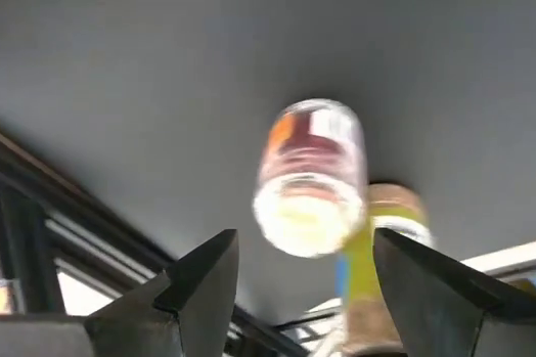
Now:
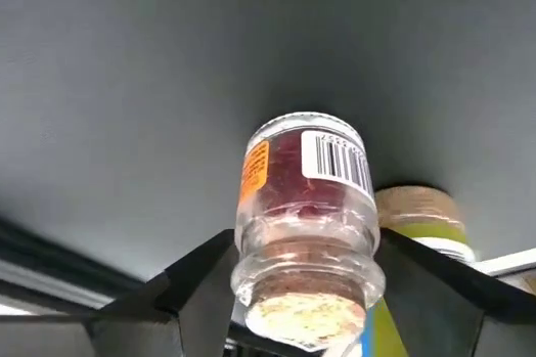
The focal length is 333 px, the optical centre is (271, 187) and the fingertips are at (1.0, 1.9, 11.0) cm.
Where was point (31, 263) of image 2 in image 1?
[100, 234]
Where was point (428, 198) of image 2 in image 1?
[398, 192]
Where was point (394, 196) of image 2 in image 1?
[374, 189]
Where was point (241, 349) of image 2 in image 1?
[244, 340]
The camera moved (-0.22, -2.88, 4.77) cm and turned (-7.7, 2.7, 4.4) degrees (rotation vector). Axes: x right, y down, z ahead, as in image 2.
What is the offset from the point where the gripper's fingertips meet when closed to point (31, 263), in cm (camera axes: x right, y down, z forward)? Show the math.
In image 1: (100, 234)
Lens distortion: small
Without the rotation = (100, 234) rotated by (7.7, -2.7, -4.4) degrees = (84, 203)
Parallax in y = 203 - 263 = -60 px
Pixels from centre = 203 - 187 = 16 px
Depth = (focal length * move down - pixels from centre * move ahead) / parallax = (333 * (-2.88) - 16 * 4.77) / (-60) = (-959.04 - 76.32) / (-60) = -1035.36 / (-60) = 17.3 cm
Right of the camera: about -12.7 cm
Down from the camera: about 4.0 cm
From the fingertips = (right, down, depth) - fingertips = (-12.7, 4.0, 17.3) - (1.0, 1.9, 11.0) = (-13.7, 2.1, 6.3) cm
If I closed now, would that point be between the fingertips? no
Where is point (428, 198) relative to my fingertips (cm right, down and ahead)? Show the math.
In image 1: (398, 192)
Lens distortion: small
Without the rotation = (398, 192) rotated by (7.7, -2.7, -4.4) degrees = (380, 138)
Parallax in y = 138 - 198 = -60 px
Pixels from centre = 138 - 187 = -49 px
Depth = (focal length * move down - pixels from centre * move ahead) / parallax = (333 * (-2.88) - (-49) * 4.77) / (-60) = (-959.04 - (-233.73)) / (-60) = -725.31 / (-60) = 12.1 cm
Right of the camera = (x - centre x) * depth / focal length = (428 - 271) * 12.1 / 333 = 5.7 cm
Down from the camera = (y - centre y) * depth / focal length = (198 - 187) * 12.1 / 333 = 0.4 cm
From the fingertips = (right, down, depth) - fingertips = (5.7, 0.4, 12.1) - (1.0, 1.9, 11.0) = (4.7, -1.5, 1.1) cm
If I closed now, would that point be between the fingertips? no
